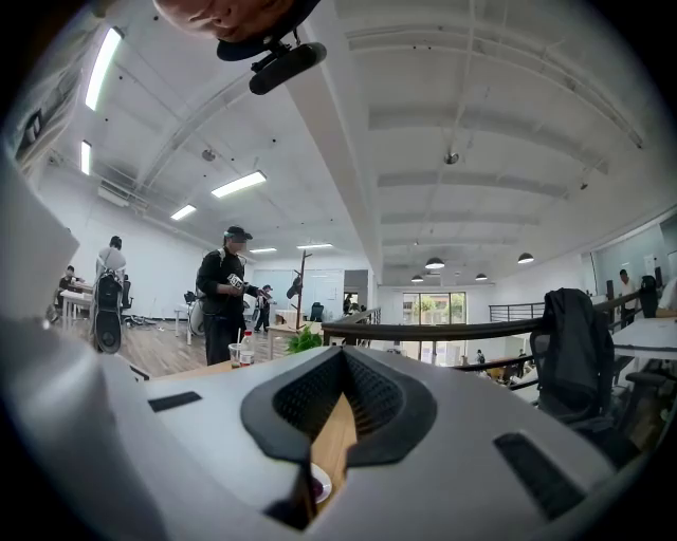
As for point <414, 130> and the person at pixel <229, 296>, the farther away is point <414, 130>.
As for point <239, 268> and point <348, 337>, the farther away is point <239, 268>.
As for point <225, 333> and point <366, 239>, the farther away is point <366, 239>.
